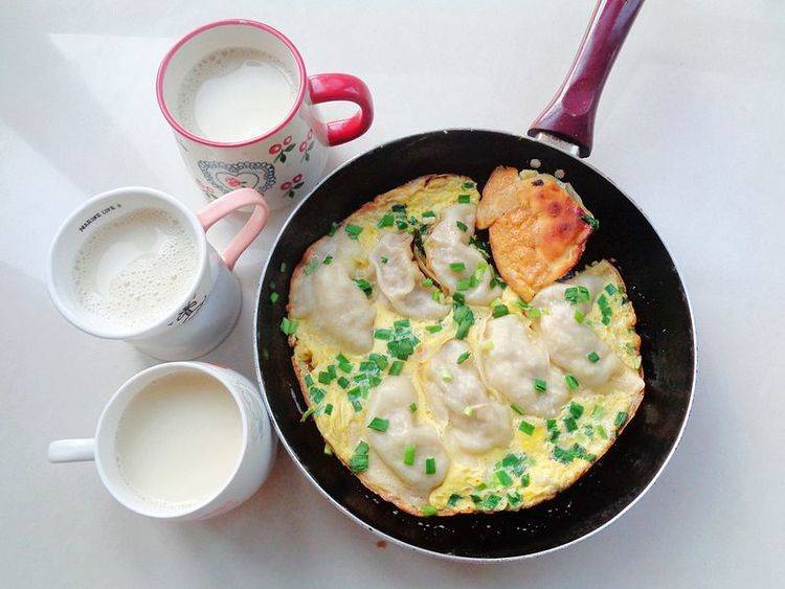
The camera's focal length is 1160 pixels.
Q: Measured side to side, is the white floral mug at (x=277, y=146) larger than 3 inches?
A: Yes.
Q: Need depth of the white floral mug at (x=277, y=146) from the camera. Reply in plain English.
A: 23.8 inches, roughly.
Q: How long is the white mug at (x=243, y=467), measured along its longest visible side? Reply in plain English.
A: Maybe 4.6 inches.
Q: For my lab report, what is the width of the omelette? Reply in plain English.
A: Approximately 7.9 inches.
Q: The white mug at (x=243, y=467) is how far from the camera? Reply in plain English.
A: It's 23.2 inches away.
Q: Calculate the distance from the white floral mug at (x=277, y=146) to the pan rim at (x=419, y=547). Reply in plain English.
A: approx 8.7 inches
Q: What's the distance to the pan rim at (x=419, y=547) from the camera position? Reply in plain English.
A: Approximately 23.8 inches.
